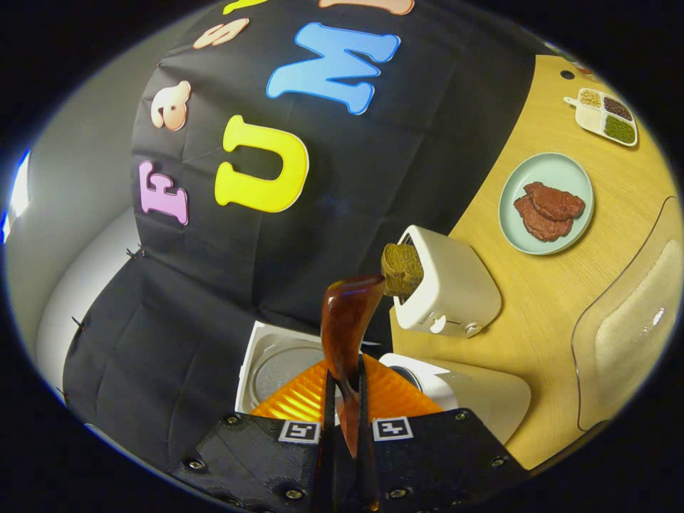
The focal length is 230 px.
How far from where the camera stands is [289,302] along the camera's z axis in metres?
0.90

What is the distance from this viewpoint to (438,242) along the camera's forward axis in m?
0.41

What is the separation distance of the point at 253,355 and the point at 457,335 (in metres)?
0.36

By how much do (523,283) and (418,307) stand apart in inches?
8.14

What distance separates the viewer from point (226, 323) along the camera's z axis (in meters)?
0.90

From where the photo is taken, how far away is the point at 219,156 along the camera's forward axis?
56.9 cm

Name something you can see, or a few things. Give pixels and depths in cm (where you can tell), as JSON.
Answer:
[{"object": "bread slice", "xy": [402, 267], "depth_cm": 37.8}, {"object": "white toaster", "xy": [448, 288], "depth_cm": 30.5}, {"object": "spoon", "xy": [345, 320], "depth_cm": 9.2}, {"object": "open cooker", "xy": [455, 392]}]

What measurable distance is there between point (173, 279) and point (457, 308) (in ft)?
3.81

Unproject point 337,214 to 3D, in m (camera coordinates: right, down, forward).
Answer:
(-0.013, -0.138, 0.646)

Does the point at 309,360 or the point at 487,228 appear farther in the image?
the point at 487,228

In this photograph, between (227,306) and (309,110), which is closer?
(309,110)

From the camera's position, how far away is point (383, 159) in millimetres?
528

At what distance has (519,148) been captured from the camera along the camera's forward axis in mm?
355

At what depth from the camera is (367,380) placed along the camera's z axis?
0.10 metres

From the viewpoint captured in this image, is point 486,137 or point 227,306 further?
point 227,306

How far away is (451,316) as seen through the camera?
12.60 inches

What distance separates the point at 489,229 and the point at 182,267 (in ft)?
3.86

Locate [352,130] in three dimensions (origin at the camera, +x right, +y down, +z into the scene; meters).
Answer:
(0.025, -0.358, 0.489)
